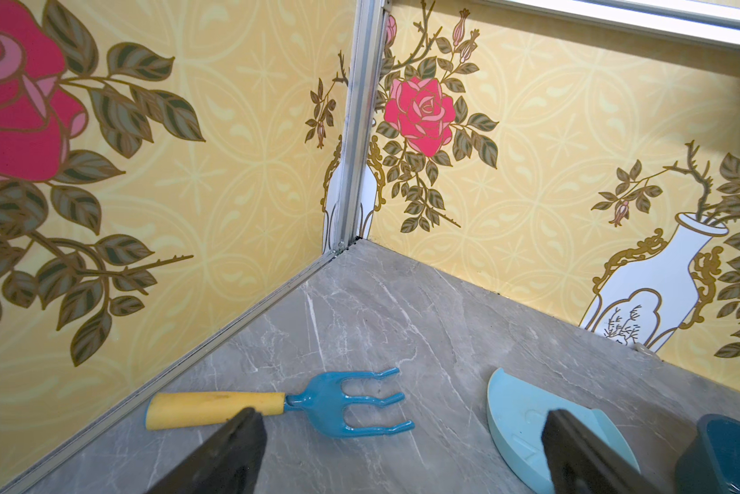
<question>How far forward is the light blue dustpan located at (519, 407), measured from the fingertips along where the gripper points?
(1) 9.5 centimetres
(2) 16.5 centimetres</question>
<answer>(2)</answer>
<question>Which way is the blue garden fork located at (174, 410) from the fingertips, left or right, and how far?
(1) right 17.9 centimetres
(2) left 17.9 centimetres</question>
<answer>(2)</answer>
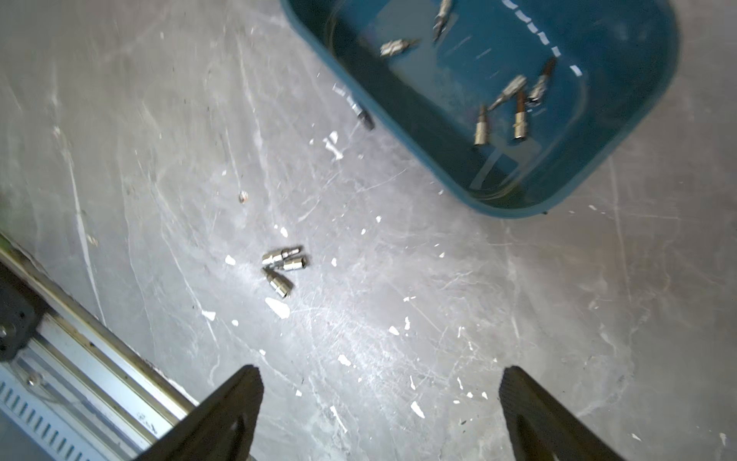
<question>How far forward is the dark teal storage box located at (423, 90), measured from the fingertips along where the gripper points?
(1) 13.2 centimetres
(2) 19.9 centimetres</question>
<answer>(2)</answer>
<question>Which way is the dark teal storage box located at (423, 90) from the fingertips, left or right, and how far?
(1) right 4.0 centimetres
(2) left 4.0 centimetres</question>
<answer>(1)</answer>
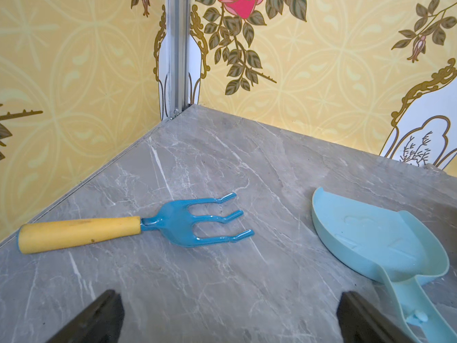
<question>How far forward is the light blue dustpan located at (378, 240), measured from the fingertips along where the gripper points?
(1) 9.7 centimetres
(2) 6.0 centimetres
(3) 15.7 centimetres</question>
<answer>(3)</answer>
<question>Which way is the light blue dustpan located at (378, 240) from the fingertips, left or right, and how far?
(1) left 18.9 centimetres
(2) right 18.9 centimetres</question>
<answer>(2)</answer>
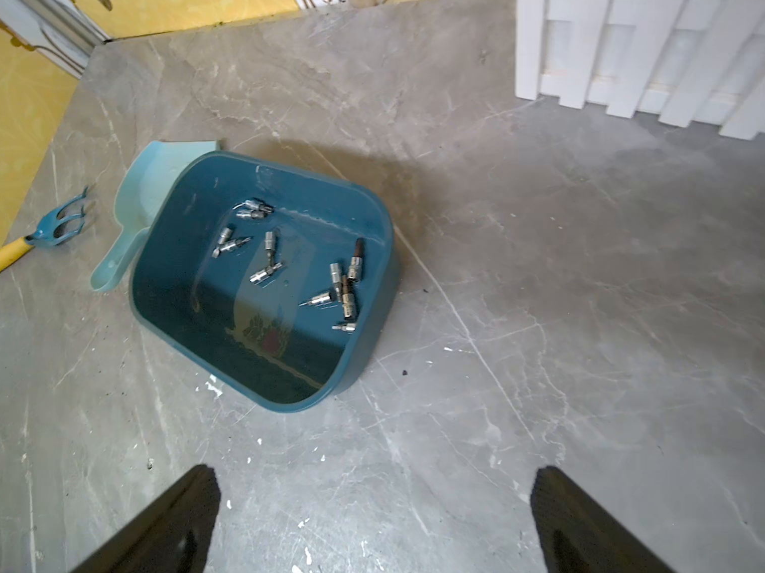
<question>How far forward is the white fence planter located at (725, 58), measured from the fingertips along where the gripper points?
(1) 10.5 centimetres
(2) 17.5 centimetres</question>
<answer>(2)</answer>
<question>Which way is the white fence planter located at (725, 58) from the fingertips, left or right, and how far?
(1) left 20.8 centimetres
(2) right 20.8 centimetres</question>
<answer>(2)</answer>
